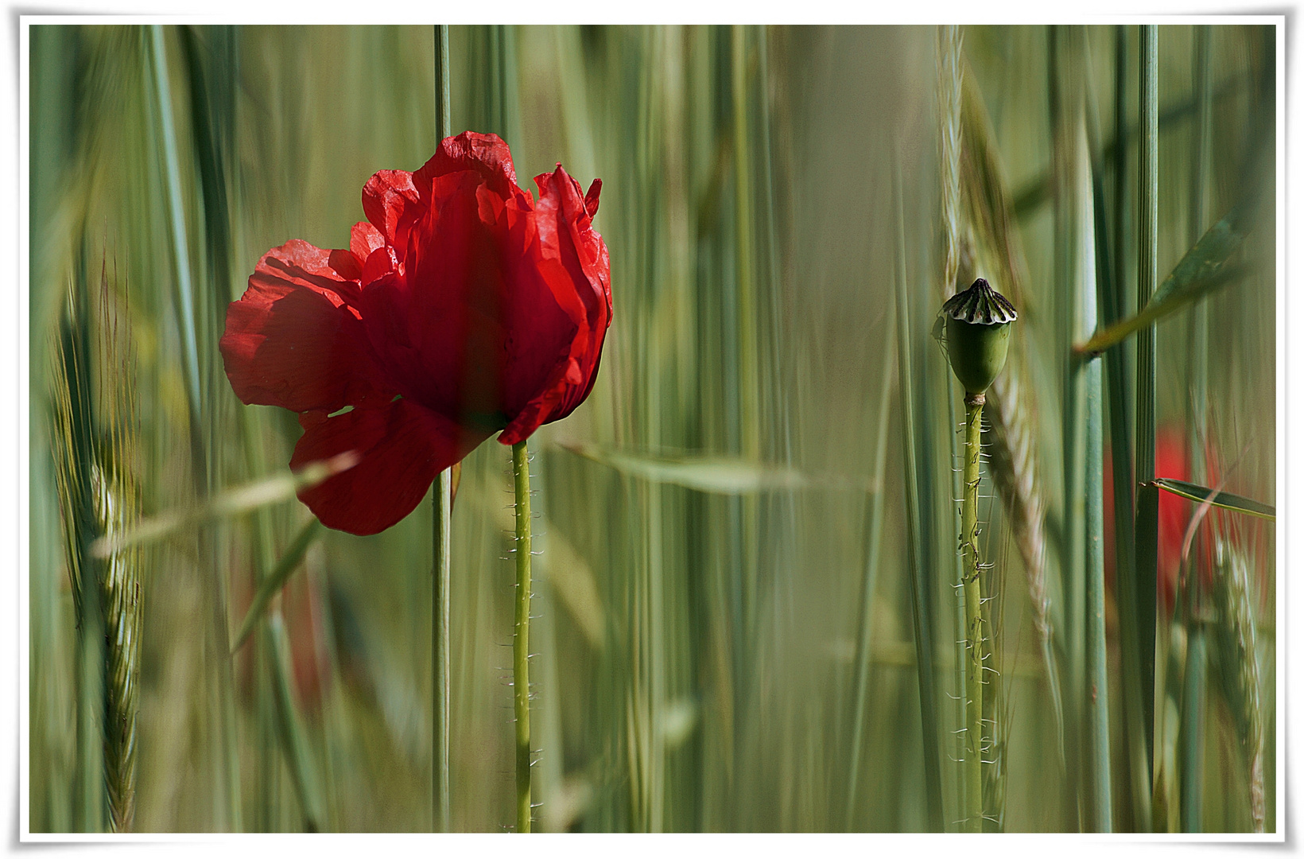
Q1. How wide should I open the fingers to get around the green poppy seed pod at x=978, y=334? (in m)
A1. 0.009

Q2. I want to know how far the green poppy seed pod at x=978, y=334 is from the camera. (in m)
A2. 0.203

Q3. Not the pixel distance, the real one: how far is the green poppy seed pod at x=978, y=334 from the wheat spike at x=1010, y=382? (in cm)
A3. 2.5

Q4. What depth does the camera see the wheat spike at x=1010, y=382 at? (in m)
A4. 0.224

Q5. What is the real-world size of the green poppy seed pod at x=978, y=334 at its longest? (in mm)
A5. 18

